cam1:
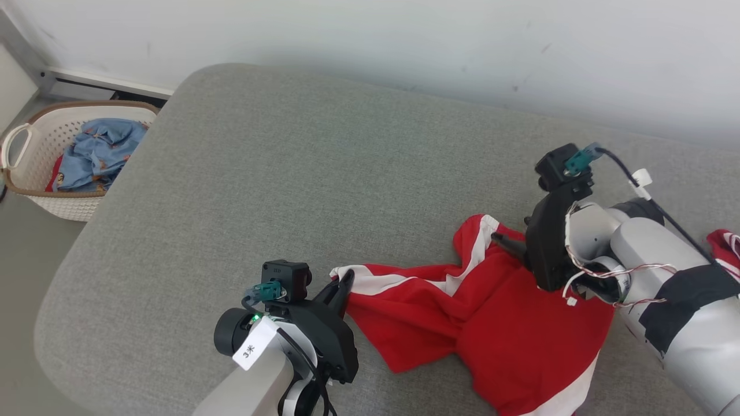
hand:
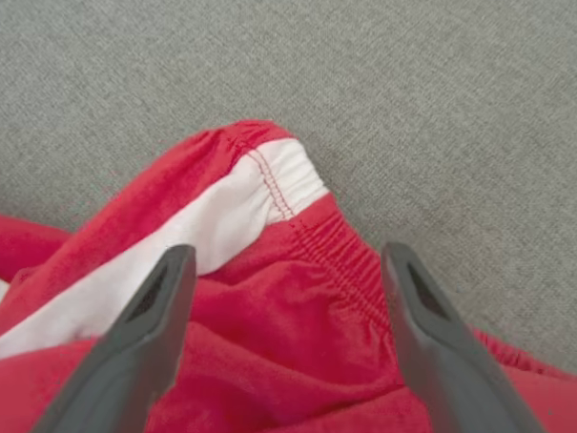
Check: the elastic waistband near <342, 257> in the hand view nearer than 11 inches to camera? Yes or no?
Yes
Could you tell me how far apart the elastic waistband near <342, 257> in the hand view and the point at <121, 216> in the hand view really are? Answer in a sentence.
Measured point to point, the elastic waistband near <342, 257> in the hand view and the point at <121, 216> in the hand view are 2.6 inches apart.
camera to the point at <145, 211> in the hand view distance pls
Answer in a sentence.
The point at <145, 211> in the hand view sits 5.4 inches from the camera.
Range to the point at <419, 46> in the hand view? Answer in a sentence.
The distance between the lens and the point at <419, 46> in the hand view is 6.6 inches.
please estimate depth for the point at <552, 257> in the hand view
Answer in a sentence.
The photo places the point at <552, 257> in the hand view at a depth of 5.8 inches.
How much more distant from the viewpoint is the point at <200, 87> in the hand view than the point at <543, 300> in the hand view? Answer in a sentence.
Along the optical axis, the point at <200, 87> in the hand view is offset behind the point at <543, 300> in the hand view by 1.1 inches.
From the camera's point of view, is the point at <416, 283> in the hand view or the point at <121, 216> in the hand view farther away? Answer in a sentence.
Of the two, the point at <121, 216> in the hand view and the point at <416, 283> in the hand view, the farther is the point at <121, 216> in the hand view.
